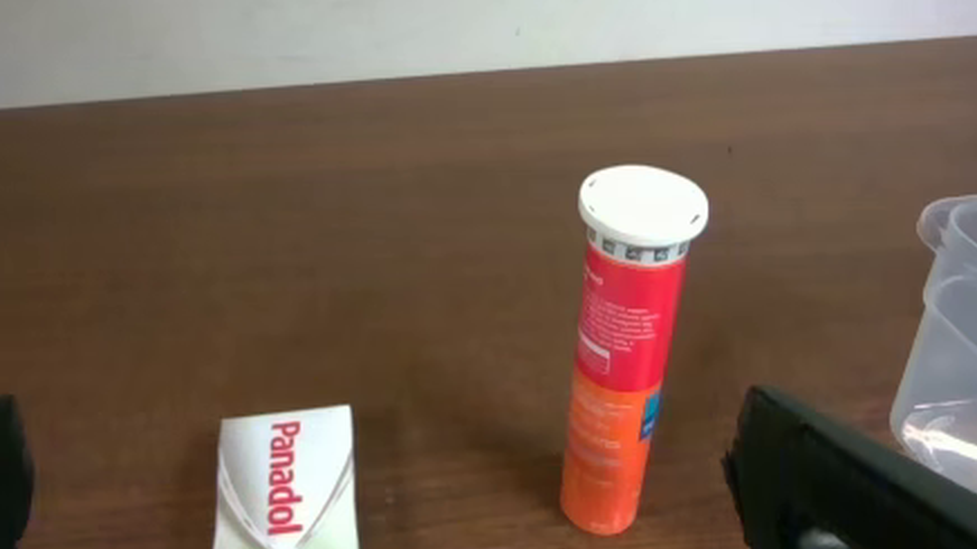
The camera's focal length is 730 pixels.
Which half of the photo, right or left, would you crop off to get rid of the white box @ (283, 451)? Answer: Left.
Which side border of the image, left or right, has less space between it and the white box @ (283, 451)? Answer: Left.
